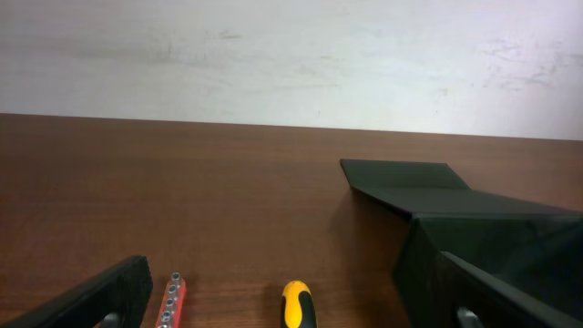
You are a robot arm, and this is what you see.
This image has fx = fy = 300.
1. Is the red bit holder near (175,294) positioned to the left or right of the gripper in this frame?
left
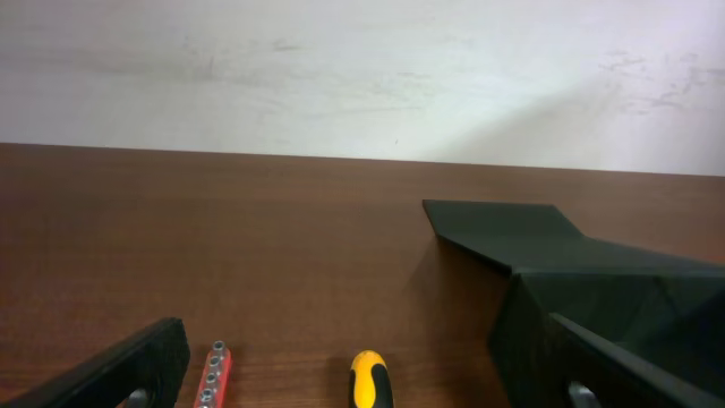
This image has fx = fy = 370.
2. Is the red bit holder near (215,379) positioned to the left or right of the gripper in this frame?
left
